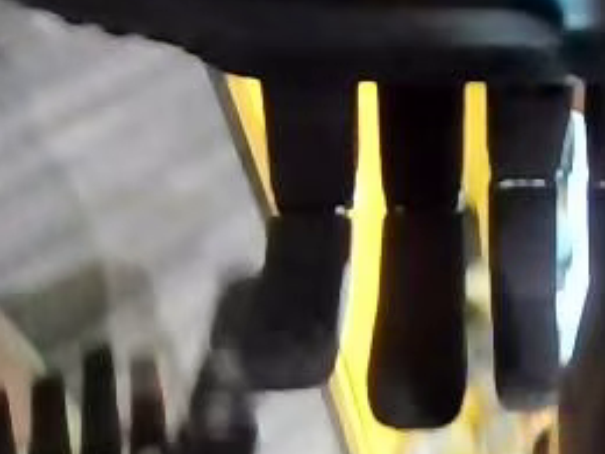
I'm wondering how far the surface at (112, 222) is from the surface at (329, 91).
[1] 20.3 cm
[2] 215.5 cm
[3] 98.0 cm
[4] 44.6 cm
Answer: 3
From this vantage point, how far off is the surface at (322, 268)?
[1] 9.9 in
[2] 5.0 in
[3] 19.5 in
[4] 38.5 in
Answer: 2
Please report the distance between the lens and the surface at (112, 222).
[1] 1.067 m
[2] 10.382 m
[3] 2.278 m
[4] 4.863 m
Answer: 1
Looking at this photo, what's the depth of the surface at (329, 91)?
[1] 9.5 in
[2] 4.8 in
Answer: 2
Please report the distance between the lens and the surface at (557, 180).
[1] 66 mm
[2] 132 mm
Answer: 2
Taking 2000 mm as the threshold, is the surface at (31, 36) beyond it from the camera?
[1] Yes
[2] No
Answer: 2
